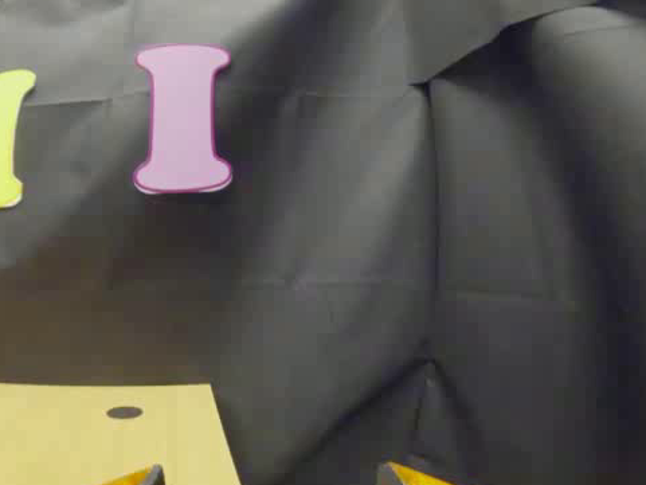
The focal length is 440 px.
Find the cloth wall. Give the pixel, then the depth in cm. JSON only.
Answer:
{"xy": [556, 255], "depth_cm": 51.4}

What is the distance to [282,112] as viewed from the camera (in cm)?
74.5

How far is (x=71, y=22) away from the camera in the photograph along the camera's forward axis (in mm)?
672

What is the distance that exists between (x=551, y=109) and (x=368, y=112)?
0.358 metres

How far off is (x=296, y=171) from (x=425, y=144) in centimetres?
24.6

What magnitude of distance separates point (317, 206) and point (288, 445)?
503 millimetres

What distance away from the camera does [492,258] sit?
0.622 meters

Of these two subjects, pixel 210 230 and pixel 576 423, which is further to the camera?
pixel 210 230

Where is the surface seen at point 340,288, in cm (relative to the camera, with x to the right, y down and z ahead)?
(3.1, 9.0, 74.1)

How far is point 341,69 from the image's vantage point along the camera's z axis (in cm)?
77.3

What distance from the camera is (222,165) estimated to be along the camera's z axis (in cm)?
69.5

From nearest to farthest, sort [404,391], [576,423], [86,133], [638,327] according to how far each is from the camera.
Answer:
[638,327], [576,423], [86,133], [404,391]

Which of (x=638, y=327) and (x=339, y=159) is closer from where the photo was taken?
(x=638, y=327)

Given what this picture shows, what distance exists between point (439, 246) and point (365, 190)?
17.1 centimetres

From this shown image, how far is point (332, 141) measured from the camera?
76.0cm

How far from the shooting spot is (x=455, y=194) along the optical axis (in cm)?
69.8

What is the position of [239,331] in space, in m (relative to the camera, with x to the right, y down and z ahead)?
(-0.143, 0.174, 0.717)

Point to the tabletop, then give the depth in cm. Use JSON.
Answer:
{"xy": [20, 444], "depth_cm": 37.5}

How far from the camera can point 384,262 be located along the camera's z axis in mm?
753
